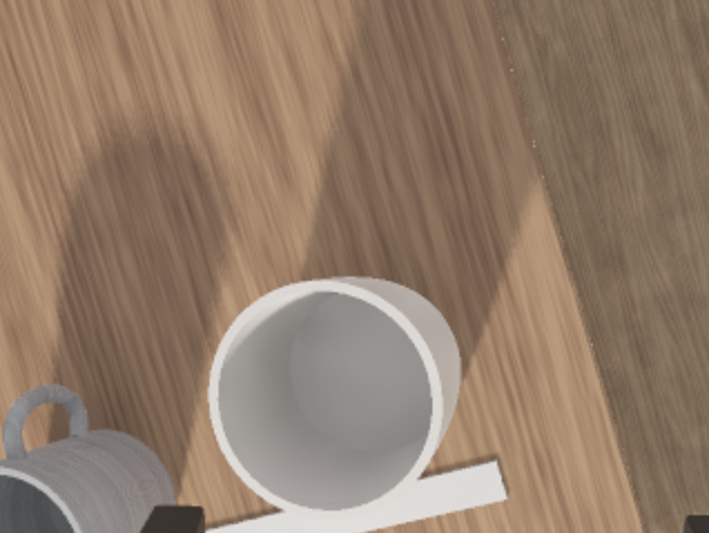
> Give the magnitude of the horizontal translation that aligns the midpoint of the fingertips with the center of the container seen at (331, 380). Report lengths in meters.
0.093 metres.
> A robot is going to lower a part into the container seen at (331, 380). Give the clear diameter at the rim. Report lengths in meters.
0.100 metres.
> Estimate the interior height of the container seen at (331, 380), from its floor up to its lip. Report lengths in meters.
0.097 metres.
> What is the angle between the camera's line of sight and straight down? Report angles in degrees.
14 deg.
